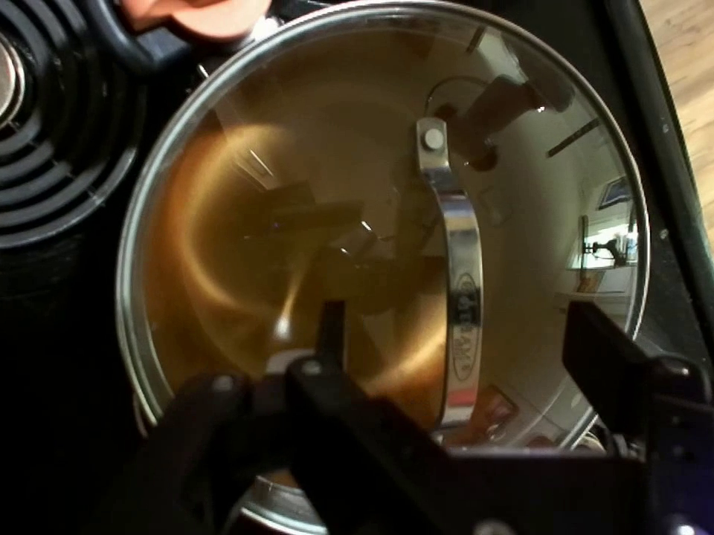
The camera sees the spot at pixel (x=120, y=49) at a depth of 17.7 cm.
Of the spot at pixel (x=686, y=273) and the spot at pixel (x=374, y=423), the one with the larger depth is the spot at pixel (x=686, y=273).
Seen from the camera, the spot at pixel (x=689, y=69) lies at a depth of 145.0 cm.
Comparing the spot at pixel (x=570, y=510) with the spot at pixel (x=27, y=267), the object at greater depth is the spot at pixel (x=27, y=267).
